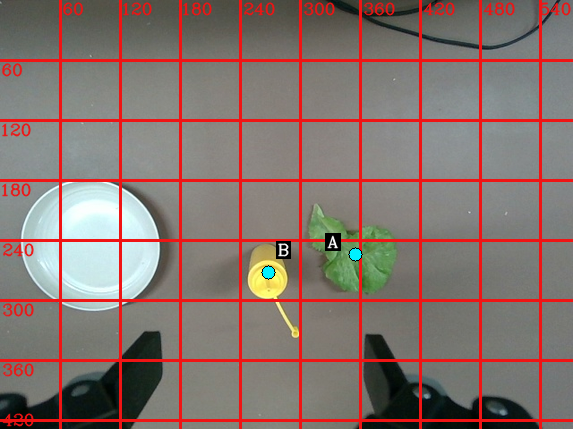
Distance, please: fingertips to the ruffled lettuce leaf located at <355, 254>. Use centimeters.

40.5

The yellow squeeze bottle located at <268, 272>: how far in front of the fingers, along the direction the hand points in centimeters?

24.0

